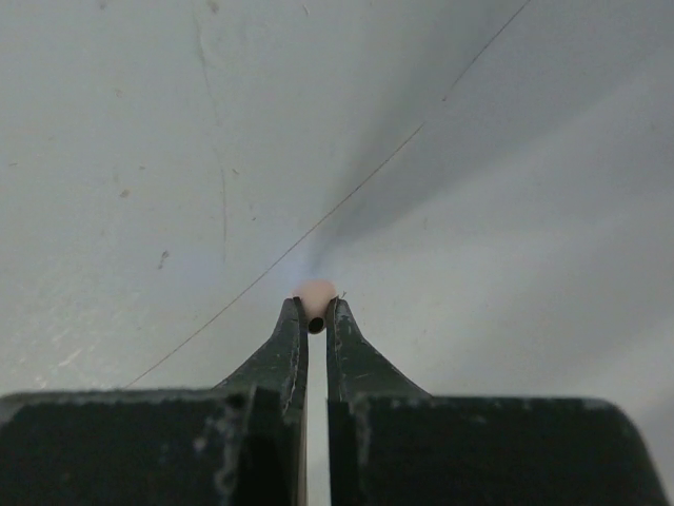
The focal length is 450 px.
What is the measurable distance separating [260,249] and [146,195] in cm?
4.2

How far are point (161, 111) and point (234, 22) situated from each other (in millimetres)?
34

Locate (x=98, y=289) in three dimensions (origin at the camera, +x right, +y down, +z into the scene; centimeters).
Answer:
(-8.7, 1.3, 16.0)

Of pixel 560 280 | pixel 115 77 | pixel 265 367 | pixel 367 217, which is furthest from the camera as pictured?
pixel 560 280

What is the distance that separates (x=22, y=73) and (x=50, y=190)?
0.035 meters

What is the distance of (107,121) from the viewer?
136 millimetres

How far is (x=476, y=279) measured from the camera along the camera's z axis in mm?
180

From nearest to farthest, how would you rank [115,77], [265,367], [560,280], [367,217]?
[265,367]
[115,77]
[367,217]
[560,280]

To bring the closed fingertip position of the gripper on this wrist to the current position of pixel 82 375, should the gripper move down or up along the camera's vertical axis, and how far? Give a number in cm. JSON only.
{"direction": "down", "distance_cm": 3.1}

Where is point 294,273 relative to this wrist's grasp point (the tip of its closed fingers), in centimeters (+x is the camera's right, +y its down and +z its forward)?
(-1.0, -1.0, 1.9)

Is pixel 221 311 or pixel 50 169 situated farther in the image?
pixel 221 311

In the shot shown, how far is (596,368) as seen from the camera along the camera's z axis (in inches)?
8.32

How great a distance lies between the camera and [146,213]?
150 mm

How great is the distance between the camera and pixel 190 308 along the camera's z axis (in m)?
0.169

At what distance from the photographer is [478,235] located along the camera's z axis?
0.563ft

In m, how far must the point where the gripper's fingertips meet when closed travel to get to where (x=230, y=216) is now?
0.044

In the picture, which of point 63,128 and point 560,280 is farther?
point 560,280

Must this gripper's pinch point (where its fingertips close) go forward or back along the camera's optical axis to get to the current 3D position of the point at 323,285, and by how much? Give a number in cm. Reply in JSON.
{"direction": "forward", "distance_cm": 1.9}

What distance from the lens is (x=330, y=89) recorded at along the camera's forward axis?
141 mm

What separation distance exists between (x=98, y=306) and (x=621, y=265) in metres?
0.206

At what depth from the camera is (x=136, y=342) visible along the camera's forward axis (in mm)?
172

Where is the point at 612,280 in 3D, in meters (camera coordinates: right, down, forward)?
(0.114, 0.012, 0.190)

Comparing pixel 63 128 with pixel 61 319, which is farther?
pixel 61 319

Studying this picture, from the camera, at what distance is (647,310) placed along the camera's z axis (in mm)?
199

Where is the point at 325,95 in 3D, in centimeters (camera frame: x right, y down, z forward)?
(-0.4, -4.9, 14.2)

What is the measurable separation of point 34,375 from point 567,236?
215 mm

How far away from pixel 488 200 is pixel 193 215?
4.11 inches
